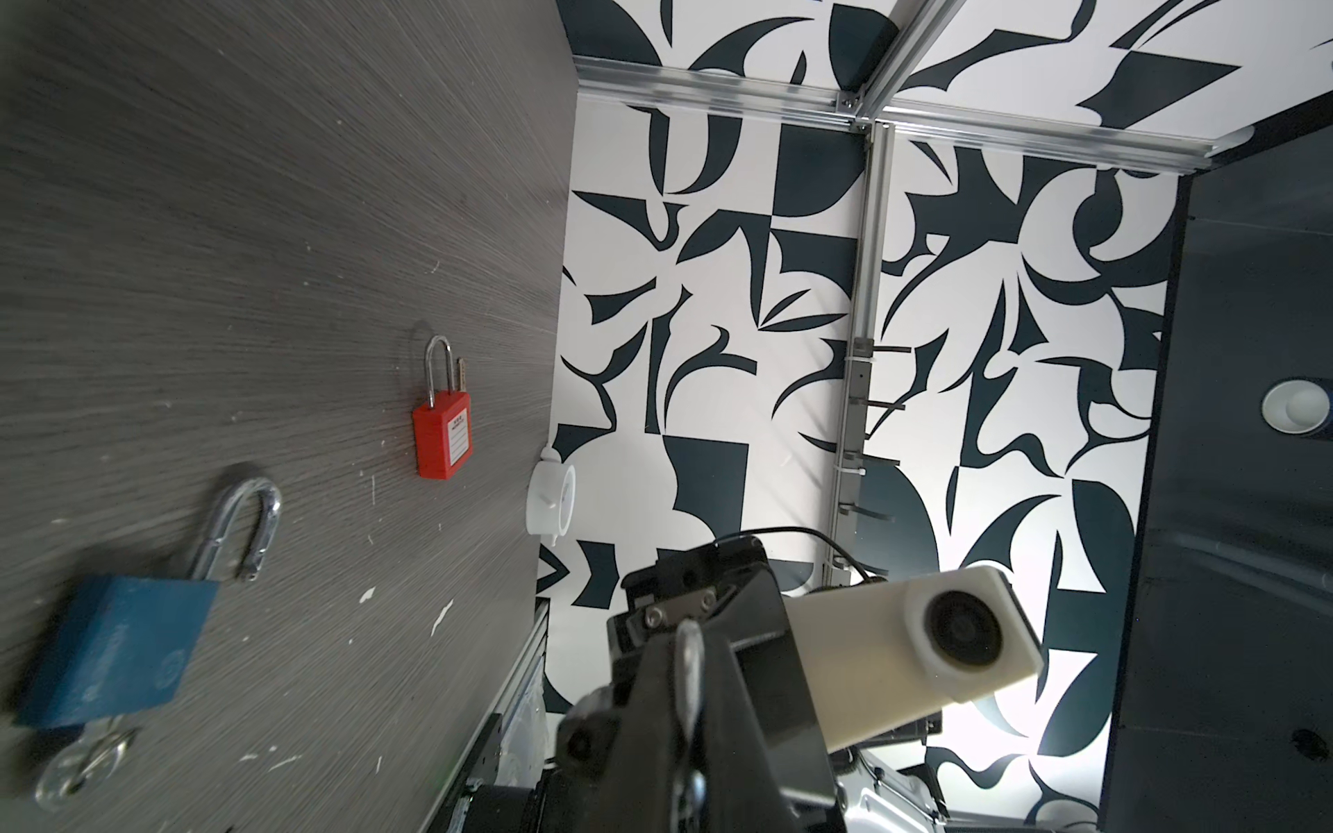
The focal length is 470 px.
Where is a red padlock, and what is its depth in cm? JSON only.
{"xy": [441, 421], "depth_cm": 29.6}
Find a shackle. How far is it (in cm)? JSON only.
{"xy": [261, 487], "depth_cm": 18.2}
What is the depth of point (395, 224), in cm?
26.0
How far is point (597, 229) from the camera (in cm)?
69.8
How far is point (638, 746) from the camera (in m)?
0.068
